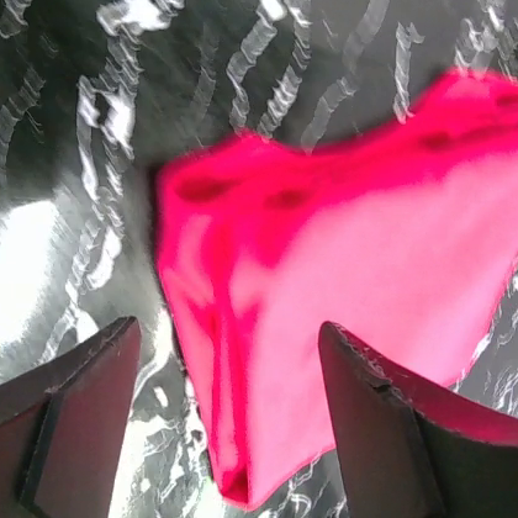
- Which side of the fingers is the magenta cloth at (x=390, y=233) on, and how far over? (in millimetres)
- 79 mm to the right, approximately.
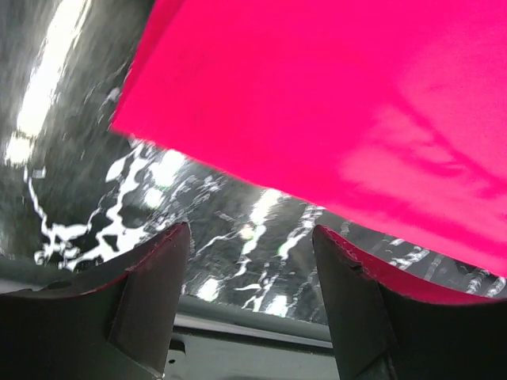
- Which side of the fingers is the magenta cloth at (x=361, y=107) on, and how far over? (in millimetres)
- 75 mm to the right, approximately.
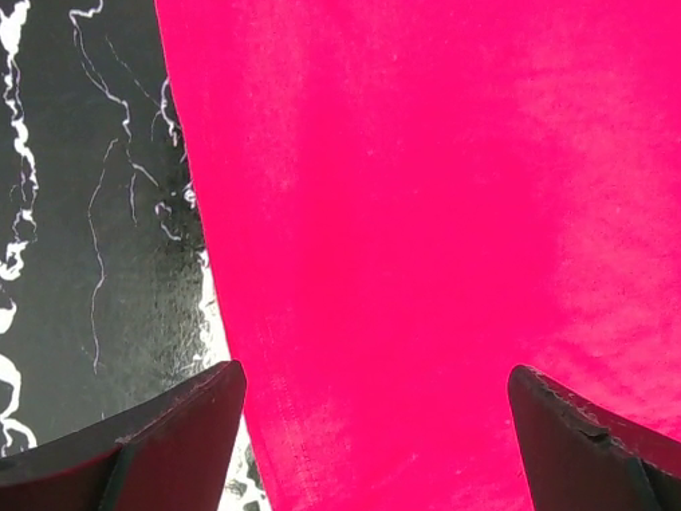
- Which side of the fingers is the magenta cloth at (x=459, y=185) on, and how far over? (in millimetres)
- 46 mm to the right, approximately.
